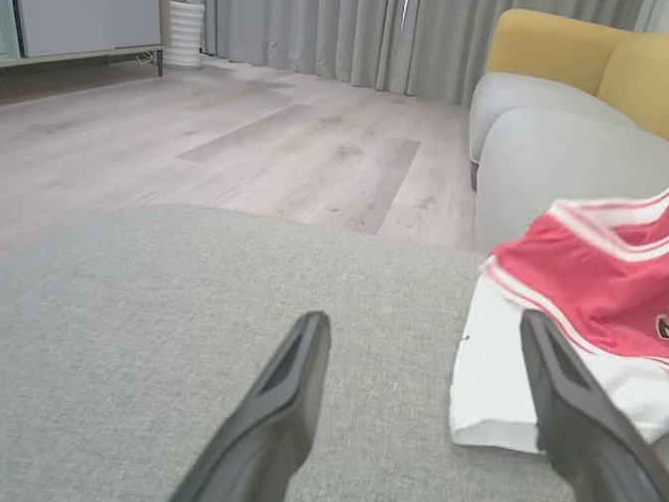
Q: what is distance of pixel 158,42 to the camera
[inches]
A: 106.9 inches.
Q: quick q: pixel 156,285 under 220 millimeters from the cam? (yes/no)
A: No.
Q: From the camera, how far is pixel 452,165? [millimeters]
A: 2031 millimeters.
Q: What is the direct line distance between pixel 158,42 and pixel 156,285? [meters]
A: 2.726 meters.
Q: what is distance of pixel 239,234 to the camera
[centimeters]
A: 41.5 centimeters.
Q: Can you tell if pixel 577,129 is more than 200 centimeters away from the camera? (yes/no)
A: No.
